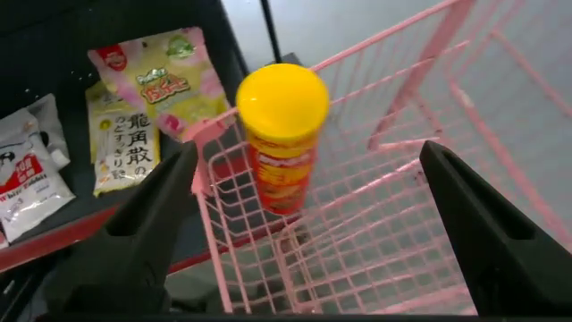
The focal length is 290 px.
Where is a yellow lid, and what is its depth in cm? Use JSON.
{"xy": [282, 103], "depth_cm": 20.8}
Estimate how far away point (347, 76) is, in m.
1.185
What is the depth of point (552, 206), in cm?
93.5
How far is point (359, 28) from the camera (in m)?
1.285
